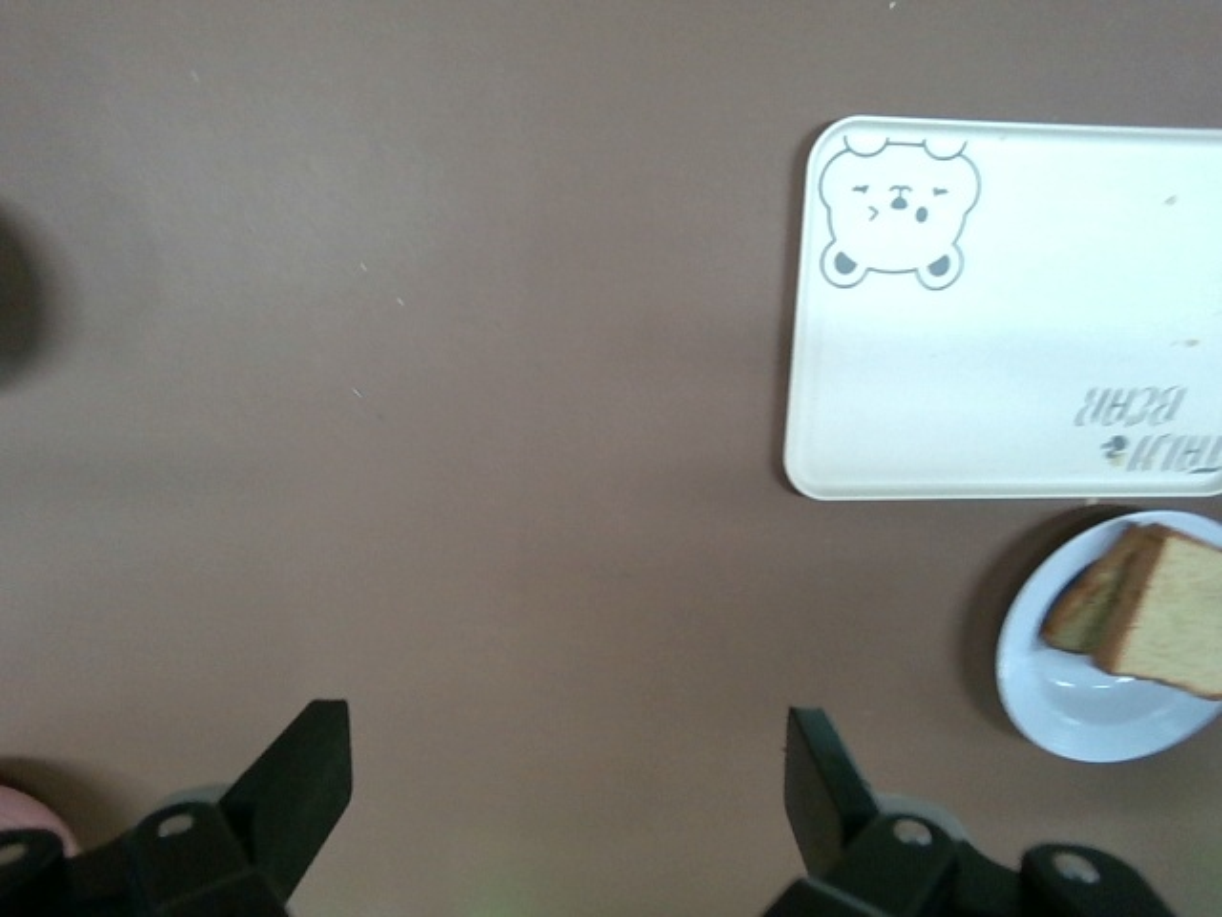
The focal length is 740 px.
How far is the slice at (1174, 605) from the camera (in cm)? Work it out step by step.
Real span ≈ 10.5 cm
Opposite edges: (1156, 678), (1191, 539)
Span in pixels = √((1191 - 1156)² + (678 - 539)²) = 143 px
Distance = focal length × real span / span in pixels = 740 × 10.5 / 143 = 54.3 cm
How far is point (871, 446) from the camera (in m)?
0.556
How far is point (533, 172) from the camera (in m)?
0.491
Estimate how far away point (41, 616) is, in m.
0.537
